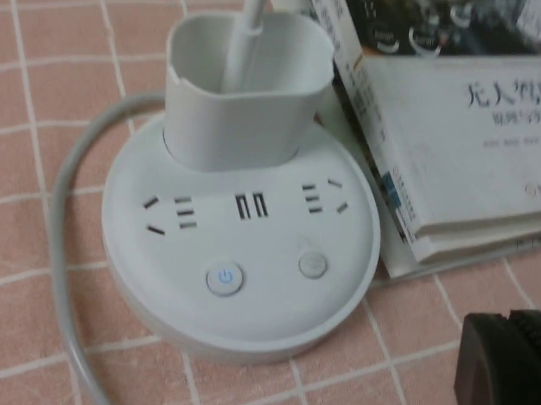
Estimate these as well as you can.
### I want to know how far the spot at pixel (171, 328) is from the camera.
23.6 cm

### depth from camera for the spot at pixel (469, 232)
28.6 cm

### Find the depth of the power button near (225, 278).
24.4 cm

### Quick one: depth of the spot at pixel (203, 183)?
26.6 cm

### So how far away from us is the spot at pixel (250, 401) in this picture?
25.3 cm

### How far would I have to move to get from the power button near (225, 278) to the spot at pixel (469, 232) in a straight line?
13.2 cm

